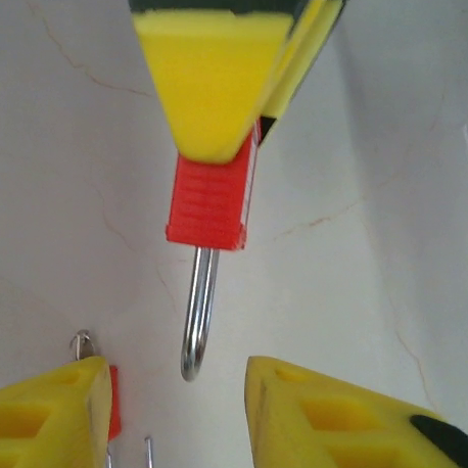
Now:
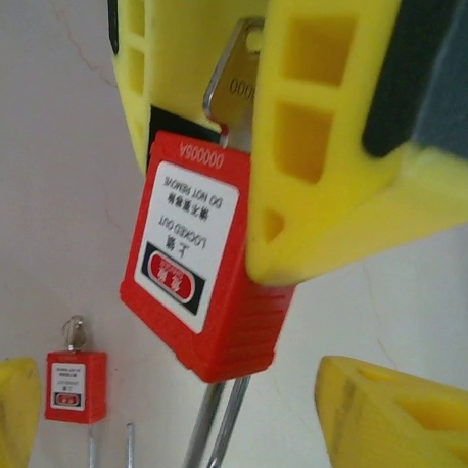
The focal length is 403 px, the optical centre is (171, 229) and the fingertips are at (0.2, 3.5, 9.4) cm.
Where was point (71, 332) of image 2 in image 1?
[78, 348]
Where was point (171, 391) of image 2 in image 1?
[190, 401]
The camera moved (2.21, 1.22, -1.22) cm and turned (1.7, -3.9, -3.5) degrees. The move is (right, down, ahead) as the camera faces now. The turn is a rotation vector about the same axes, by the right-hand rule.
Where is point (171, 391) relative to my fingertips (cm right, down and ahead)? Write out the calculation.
Match in image 1: (190, 401)
Lens distortion: small
Corrected for the turn = (190, 401) rotated by (-1.7, 3.9, 3.5) degrees = (207, 418)
Parallax in x = 207 − 171 = 36 px
Pixels from centre = 207 − 171 = 36 px
Depth = (focal length × move right − pixels from centre × move ahead) ÷ parallax = (403 × 2.21 − 36 × (-1.22)) ÷ 36 = (890.63 − (-43.92)) ÷ 36 = 934.55 ÷ 36 = 26.0 cm
Right of the camera = (x − centre x) × depth ÷ focal length = (171 − 171) × 26.0 ÷ 403 = 0.0 cm
Down from the camera = (y − centre y) × depth ÷ focal length = (391 − 229) × 26.0 ÷ 403 = 10.5 cm
Offset = (right, down, depth) − fingertips = (0.0, 10.5, 26.0) − (0.2, 3.5, 9.4) = (-0.2, 7.0, 16.6) cm
Between the fingers? no
